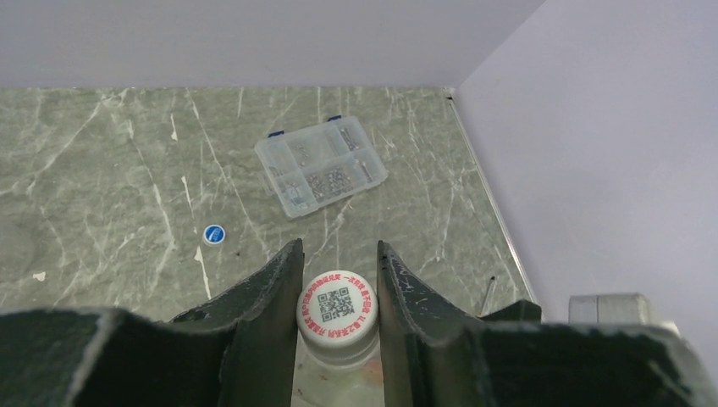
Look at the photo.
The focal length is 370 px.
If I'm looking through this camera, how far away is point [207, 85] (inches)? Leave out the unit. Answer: 24.4
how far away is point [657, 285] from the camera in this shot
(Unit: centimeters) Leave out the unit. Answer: 60.9
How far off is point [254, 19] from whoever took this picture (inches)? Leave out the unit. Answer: 20.8
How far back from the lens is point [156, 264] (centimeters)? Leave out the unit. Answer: 49.4
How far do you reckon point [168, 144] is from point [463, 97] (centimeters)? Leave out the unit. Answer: 67.1
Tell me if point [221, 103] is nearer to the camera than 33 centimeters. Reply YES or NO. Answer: NO.
